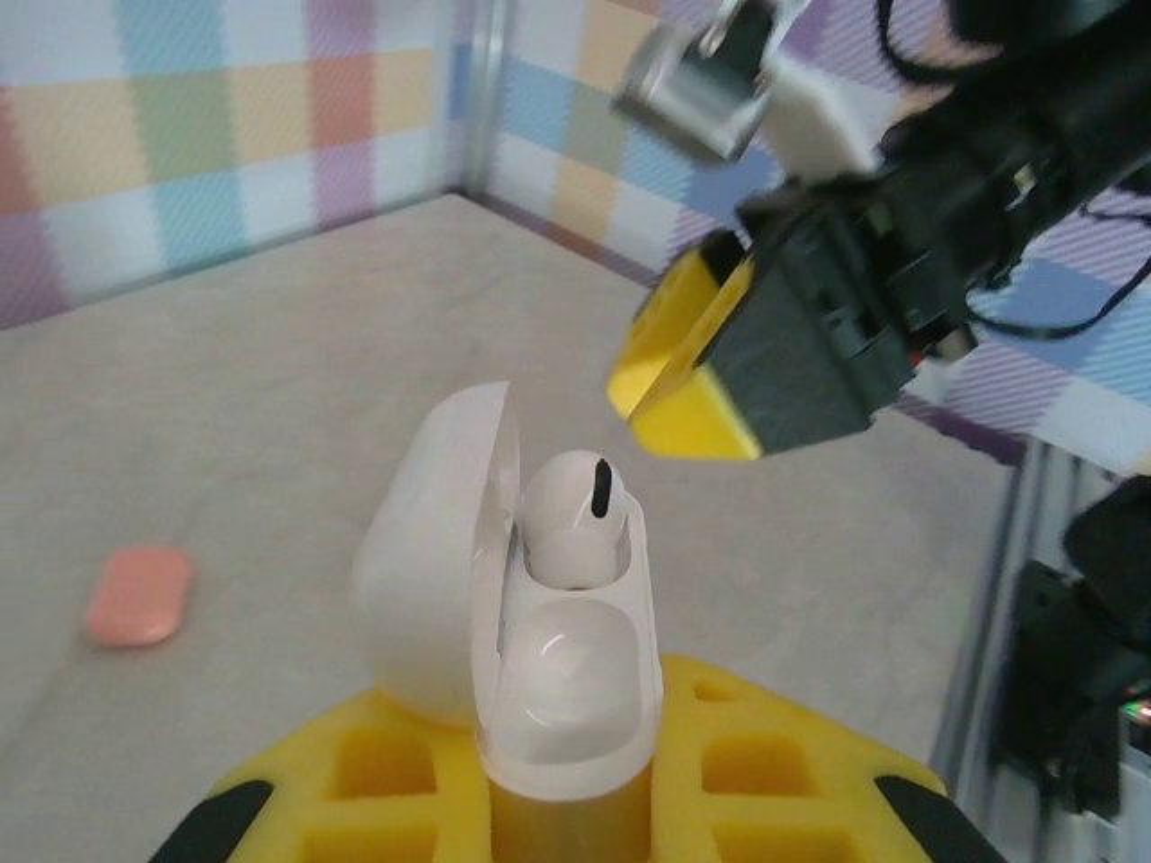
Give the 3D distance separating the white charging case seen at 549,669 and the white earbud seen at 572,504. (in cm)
That's roughly 2.5 cm.
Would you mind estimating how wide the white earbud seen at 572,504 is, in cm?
1.5 cm wide.
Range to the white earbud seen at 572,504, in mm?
Roughly 97 mm from the viewpoint.
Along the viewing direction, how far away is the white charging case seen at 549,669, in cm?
Roughly 7.9 cm.
